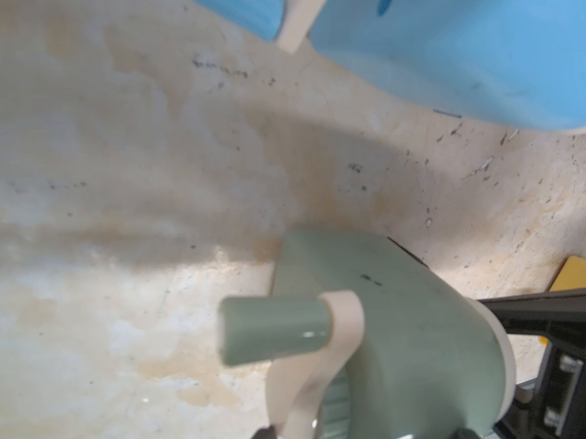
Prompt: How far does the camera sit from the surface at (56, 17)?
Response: 3.7 inches.

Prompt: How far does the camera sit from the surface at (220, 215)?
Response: 4.9 inches.

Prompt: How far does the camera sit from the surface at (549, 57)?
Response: 2.2 inches.

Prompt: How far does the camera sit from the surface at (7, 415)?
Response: 5.0 inches.

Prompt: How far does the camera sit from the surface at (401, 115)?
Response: 5.2 inches.

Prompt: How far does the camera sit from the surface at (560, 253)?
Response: 8.7 inches.

